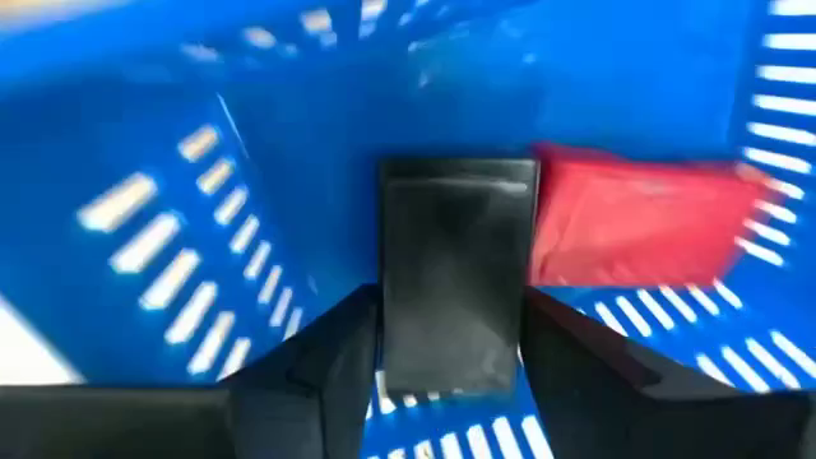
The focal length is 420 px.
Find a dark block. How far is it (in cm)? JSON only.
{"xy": [457, 203], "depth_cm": 9.3}
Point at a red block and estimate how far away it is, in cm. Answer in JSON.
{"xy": [641, 221], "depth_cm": 12.9}
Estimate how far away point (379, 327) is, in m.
0.101
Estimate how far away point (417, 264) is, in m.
0.097
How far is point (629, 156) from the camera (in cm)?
13.9
